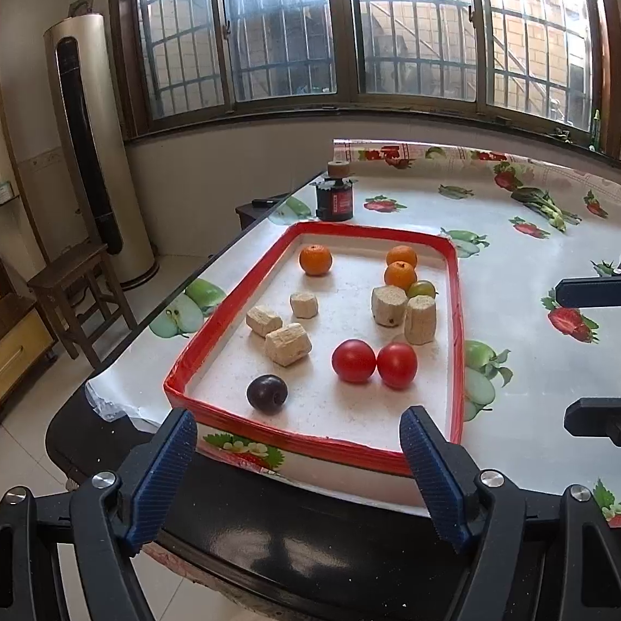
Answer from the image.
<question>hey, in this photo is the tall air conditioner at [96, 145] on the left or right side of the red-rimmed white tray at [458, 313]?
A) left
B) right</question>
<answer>A</answer>
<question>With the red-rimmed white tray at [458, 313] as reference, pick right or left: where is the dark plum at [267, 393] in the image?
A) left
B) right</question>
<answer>A</answer>
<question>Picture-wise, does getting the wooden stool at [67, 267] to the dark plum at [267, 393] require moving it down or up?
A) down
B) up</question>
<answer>A</answer>
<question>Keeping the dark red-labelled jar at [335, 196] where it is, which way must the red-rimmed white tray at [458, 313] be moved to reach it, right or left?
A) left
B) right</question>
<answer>A</answer>
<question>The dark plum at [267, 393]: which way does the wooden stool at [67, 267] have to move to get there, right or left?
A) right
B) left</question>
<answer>A</answer>
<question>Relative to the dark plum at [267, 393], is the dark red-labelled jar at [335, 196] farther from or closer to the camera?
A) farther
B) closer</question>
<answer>A</answer>
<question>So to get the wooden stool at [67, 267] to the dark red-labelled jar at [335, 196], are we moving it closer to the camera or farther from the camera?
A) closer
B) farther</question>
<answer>A</answer>
